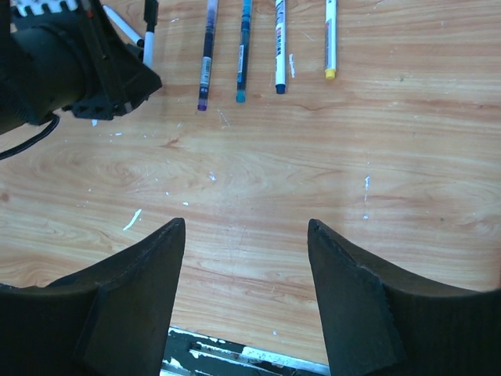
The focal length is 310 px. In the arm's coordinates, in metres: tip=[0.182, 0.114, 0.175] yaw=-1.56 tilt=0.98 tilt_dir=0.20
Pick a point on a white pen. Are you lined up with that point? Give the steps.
White pen: pixel (280, 74)
Spot straight below the gripper: (284, 219)
Offset right in the picture ≈ -0.001 m
Offset up in the picture ≈ 0.147 m
Picture right, in the arm's axes = (cos(yaw), sin(yaw)) = (cos(-1.56), sin(-1.56)) = (0.011, -1.000)
Picture up, in the arm's axes = (-sin(yaw), cos(yaw)) = (1.000, 0.011)
Move = offset right × picture right + offset up × picture up = -0.001 × (0.011, -1.000) + 0.147 × (1.000, 0.011) = (0.147, 0.003) m
Target = tip + move = (0.182, 0.114) + (0.147, 0.003) = (0.329, 0.117) m
Length of the move = √(0.147² + 0.003²) = 0.147 m
Lined up (within 0.02 m)? 0.147 ≥ 0.02, so no
